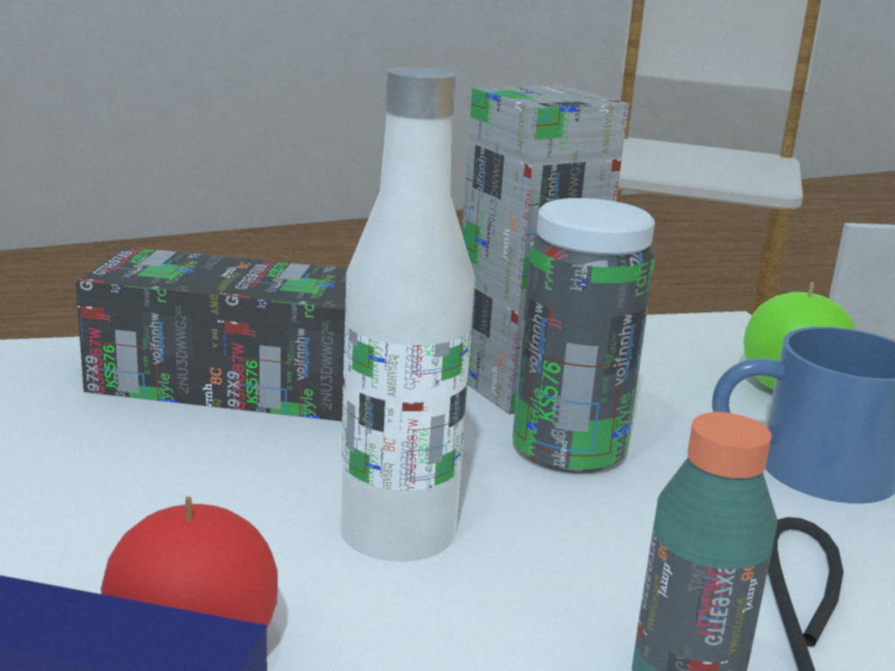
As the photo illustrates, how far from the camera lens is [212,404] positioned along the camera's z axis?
66.5cm

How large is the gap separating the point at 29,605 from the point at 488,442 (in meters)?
0.315

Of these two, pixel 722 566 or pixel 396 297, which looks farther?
pixel 396 297

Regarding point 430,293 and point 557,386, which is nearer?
point 430,293

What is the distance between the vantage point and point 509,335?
0.668 meters

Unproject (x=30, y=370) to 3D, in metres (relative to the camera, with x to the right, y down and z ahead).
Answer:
(-0.273, 0.023, 0.699)

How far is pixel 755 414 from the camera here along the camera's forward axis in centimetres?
70.6

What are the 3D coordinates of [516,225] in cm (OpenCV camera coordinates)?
(4.2, -6.6, 64.3)

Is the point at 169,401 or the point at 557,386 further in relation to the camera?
the point at 169,401

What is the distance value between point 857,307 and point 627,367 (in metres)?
0.888

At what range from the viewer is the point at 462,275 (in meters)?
0.484

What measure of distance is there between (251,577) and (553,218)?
0.842 feet

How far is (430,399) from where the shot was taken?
493 millimetres

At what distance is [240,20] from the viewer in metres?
3.023

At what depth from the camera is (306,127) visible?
10.614 ft

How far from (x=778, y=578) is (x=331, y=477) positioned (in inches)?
9.48

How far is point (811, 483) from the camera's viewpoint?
607mm
